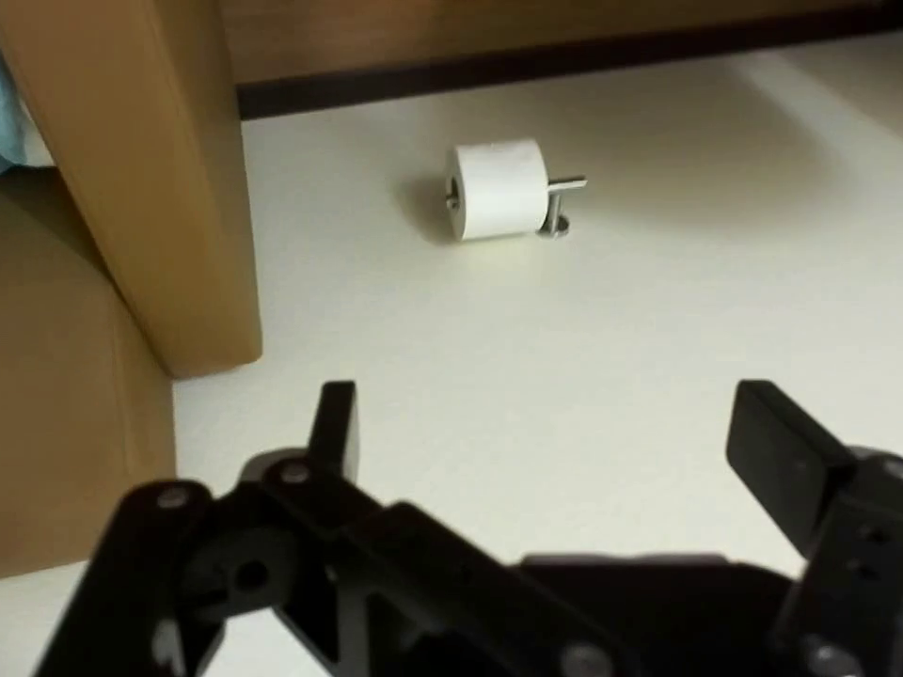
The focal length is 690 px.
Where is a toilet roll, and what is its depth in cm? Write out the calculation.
Position in the image: (502, 191)
Edges: (492, 143), (502, 235)
Apparent size = √((502 − 492)² + (235 − 143)²) = 93 px
Real size ≈ 11.1 cm
Distance = focal length × real size ÷ apparent size = 690 × 11.1 ÷ 93 = 82.4 cm
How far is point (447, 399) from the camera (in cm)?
73.0
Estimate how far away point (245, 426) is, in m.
0.714
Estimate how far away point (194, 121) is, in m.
0.538
